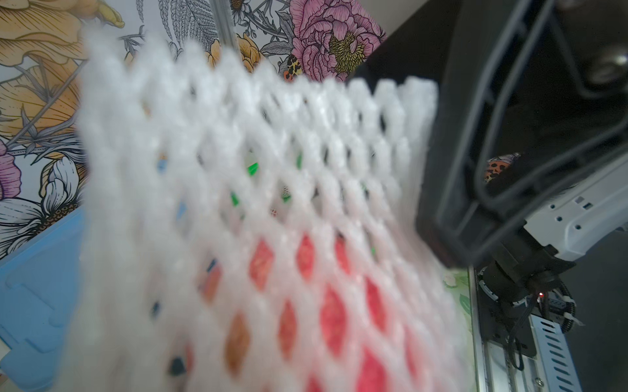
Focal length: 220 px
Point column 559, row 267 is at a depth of 31.5 cm.
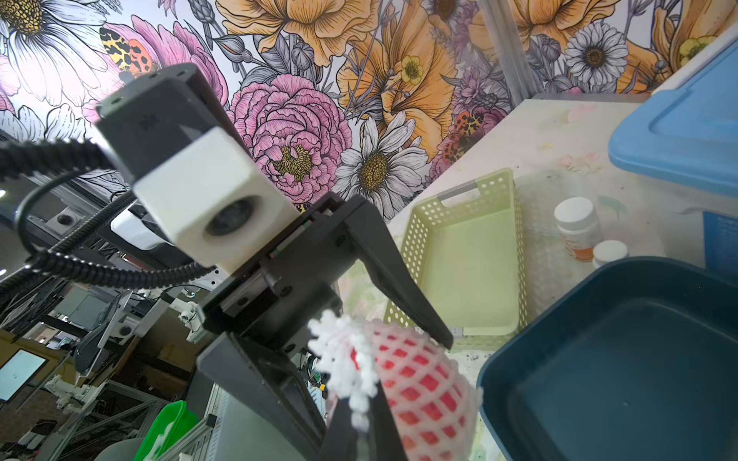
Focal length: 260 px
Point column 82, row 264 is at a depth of 10.2 cm.
